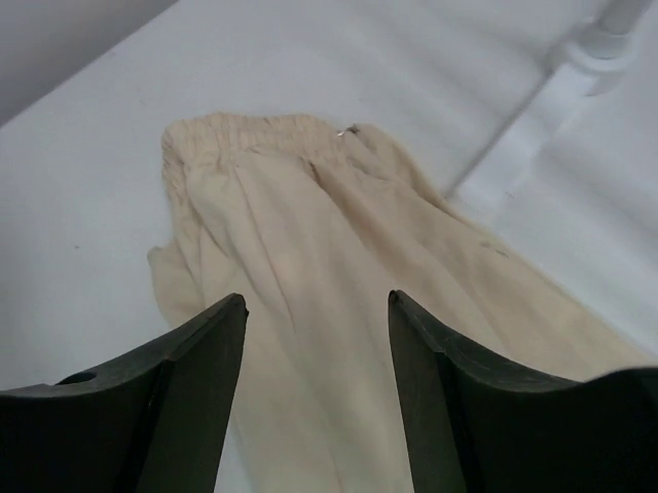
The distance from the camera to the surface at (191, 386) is 91 millimeters.
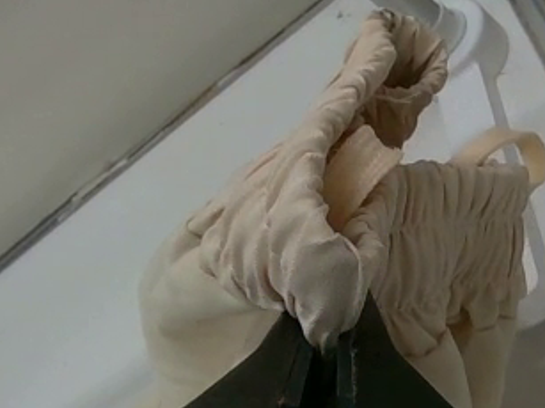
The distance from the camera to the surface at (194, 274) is 148 millimeters.
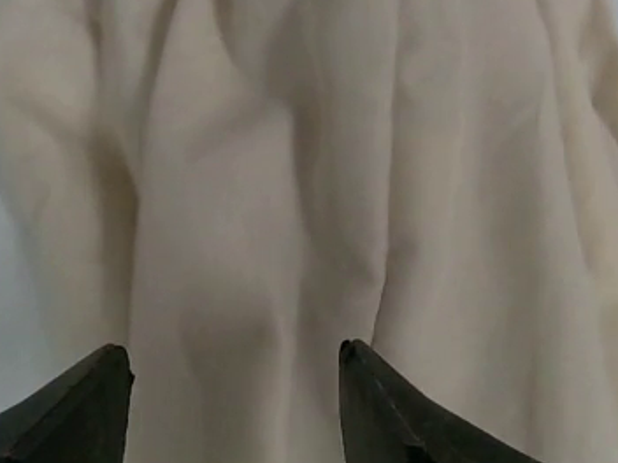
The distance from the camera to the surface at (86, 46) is 212 millimeters.
